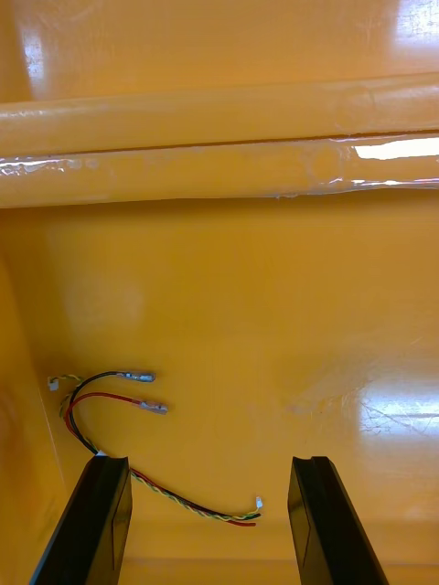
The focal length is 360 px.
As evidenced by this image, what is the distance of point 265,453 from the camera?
0.749 ft

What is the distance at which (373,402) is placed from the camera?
0.693ft

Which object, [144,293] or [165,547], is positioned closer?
[144,293]

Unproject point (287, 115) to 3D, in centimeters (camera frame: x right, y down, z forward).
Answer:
(2.2, -5.1, 10.4)

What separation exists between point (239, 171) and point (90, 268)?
0.11 m

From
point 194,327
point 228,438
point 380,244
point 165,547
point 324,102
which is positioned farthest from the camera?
point 165,547

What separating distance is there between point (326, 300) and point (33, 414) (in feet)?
0.61

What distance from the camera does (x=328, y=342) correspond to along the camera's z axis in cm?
19.9

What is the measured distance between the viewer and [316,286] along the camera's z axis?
0.19 m

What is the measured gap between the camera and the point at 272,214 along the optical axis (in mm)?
177

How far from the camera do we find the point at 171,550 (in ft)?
0.87

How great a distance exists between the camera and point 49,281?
196 mm

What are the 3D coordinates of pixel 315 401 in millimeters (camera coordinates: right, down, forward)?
(61, 65, 213)

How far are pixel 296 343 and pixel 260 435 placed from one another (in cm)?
6.7

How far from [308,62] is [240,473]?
23.3 cm

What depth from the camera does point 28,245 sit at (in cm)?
18.9

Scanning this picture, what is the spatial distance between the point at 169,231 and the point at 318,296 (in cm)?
8.5

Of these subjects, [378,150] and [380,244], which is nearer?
[378,150]

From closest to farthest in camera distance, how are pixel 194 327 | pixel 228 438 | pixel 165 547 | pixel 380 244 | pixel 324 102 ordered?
pixel 324 102
pixel 380 244
pixel 194 327
pixel 228 438
pixel 165 547

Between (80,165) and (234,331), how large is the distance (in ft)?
0.39

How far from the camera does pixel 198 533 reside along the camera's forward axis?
0.26m

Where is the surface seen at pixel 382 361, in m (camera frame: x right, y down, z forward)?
(0.096, 0.039, 0.201)

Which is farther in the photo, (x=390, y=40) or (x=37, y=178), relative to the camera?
(x=390, y=40)
